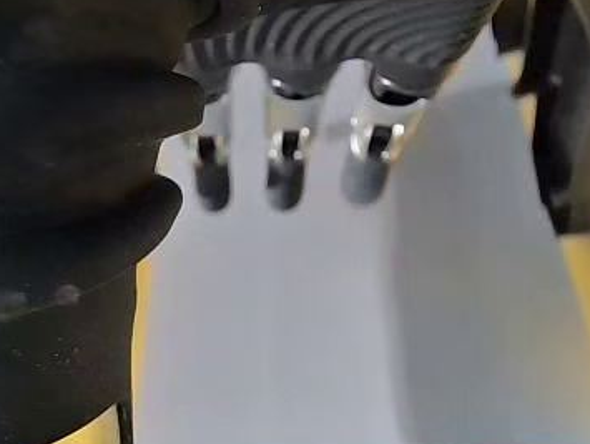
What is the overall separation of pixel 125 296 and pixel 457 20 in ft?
0.260

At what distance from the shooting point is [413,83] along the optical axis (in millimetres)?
133

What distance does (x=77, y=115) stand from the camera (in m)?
0.050

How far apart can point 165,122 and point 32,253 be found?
23 millimetres

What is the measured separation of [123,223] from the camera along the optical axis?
6.1 cm

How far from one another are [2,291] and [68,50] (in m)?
0.027

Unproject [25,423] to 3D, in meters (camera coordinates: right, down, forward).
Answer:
(-0.038, 0.028, 0.064)

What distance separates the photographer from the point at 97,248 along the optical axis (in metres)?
0.057

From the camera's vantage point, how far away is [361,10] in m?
0.095

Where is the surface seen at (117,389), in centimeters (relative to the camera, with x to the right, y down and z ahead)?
(-2.8, 2.6, 7.3)

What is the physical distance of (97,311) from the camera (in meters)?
0.063

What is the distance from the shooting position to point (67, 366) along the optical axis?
0.210 ft

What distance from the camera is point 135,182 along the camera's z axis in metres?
0.063

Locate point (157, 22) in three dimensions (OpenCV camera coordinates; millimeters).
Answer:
(-16, -23, 57)

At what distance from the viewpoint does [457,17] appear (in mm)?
101

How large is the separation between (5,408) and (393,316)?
56.0cm
